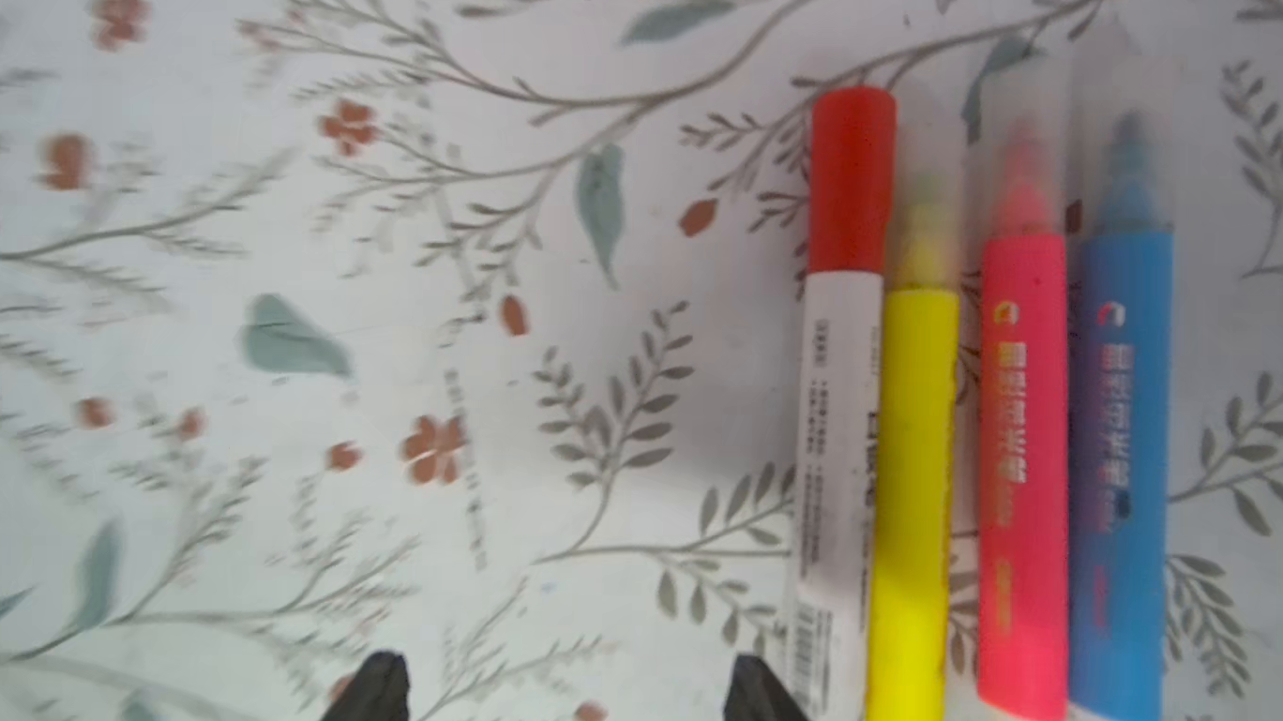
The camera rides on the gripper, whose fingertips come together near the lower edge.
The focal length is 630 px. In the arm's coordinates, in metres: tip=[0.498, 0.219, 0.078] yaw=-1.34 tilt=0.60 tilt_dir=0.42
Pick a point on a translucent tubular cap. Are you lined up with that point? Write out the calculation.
Translucent tubular cap: at (1025, 92)
Spot straight below the gripper: (589, 588)
Error right in the picture ≈ 0.098 m
Error up in the picture ≈ 0.103 m
Picture right, in the arm's axes = (cos(yaw), sin(yaw)) = (cos(-1.34), sin(-1.34)) = (0.229, -0.973)
Picture up, in the arm's axes = (-sin(yaw), cos(yaw)) = (0.973, 0.229)
Move = error right * picture right + error up * picture up = 0.098 * (0.229, -0.973) + 0.103 * (0.973, 0.229) = (0.123, -0.072) m
Goal = tip + move = (0.498, 0.219) + (0.123, -0.072) = (0.621, 0.147) m
Distance to move = sqrt(0.123^2 + (-0.072)^2) = 0.143 m
Lined up (within 0.02 m)? 0.143 >= 0.02, so no
